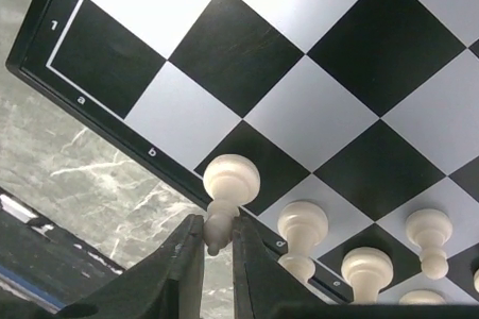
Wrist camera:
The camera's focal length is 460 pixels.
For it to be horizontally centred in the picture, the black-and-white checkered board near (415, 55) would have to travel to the left.
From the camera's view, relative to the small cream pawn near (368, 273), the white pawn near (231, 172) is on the left.
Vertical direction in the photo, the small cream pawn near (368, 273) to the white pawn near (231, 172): up.
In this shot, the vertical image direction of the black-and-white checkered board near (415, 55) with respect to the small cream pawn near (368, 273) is up.
